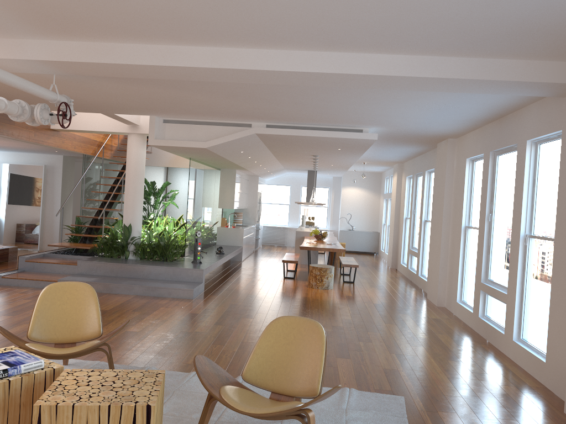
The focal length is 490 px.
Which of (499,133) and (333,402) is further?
(499,133)

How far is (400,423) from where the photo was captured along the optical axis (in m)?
3.49

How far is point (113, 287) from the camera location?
737cm

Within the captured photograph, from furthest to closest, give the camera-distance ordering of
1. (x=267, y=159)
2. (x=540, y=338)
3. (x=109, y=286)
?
(x=267, y=159)
(x=109, y=286)
(x=540, y=338)

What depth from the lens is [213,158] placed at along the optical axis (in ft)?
29.8

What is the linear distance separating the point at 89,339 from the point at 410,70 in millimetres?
3432

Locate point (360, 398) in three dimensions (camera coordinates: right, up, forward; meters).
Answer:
(0.62, -1.48, 3.90)

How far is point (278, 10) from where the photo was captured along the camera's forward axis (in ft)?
10.7

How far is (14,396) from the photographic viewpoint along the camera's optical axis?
255 cm

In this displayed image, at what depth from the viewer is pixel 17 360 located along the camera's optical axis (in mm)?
2696

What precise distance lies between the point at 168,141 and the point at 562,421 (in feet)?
19.4

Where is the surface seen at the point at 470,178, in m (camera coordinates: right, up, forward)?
(2.76, 0.50, 7.22)

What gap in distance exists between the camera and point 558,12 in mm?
3026

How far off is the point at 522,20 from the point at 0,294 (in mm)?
7024

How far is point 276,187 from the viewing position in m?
17.4

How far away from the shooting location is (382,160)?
474 inches

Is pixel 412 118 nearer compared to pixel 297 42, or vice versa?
pixel 297 42

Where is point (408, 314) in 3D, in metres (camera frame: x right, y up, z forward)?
(1.83, -1.50, 7.16)

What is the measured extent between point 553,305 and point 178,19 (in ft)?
13.0

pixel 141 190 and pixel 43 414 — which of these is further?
pixel 141 190

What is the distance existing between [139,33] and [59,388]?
2728 mm

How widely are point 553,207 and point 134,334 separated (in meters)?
4.48

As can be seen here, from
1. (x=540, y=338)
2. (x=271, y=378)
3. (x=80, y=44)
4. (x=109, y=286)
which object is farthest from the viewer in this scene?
(x=109, y=286)
